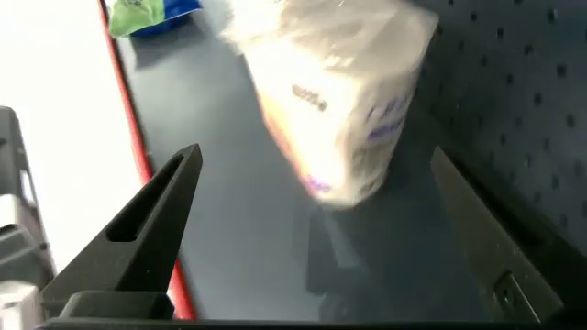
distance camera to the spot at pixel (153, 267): 8 cm
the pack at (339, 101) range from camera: 16 cm
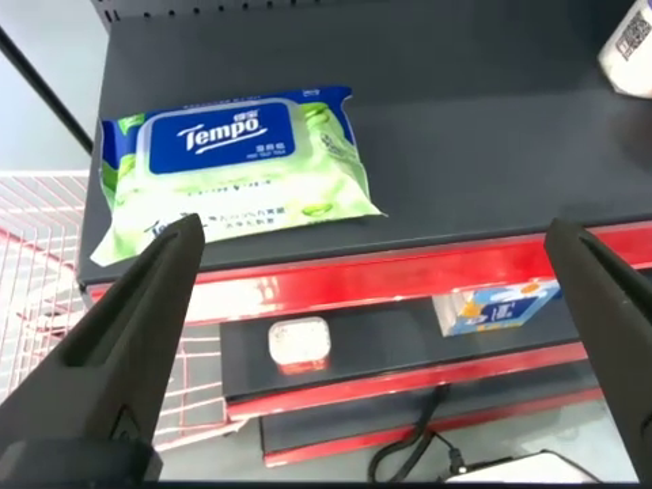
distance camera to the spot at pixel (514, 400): 109 cm
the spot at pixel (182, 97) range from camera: 42 cm
